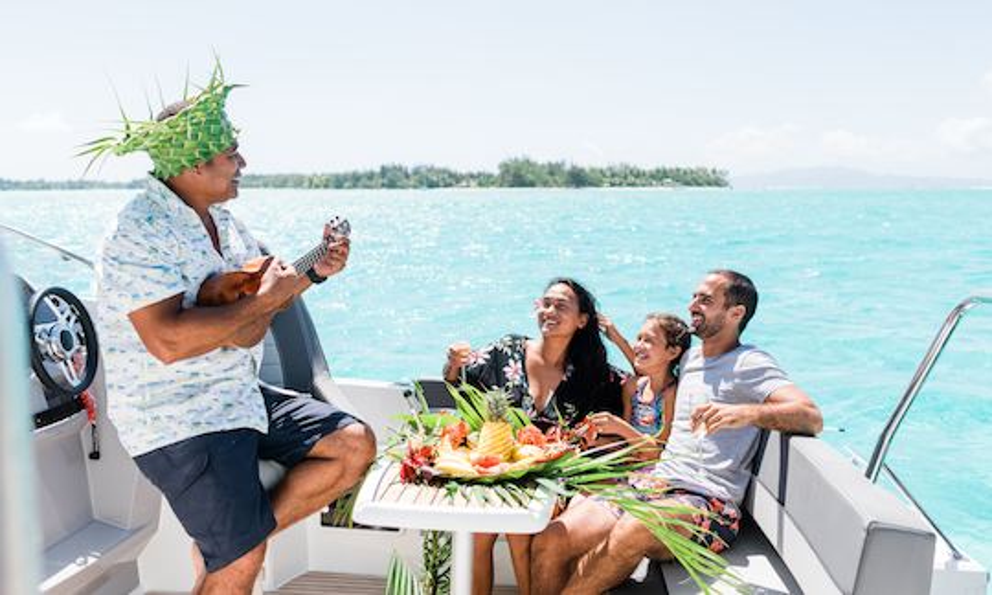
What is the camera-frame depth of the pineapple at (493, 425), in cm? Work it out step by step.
Opposite edges: (501, 390), (490, 459)
Real span parallel to the image plane ≈ 15.3 cm
Span in the image = √((501 − 490)² + (459 − 390)²) = 70 px
Focal length ≈ 980 px
Distance from the camera = focal length × real span ÷ span in the image = 980 × 15.3 ÷ 70 = 214.2 cm
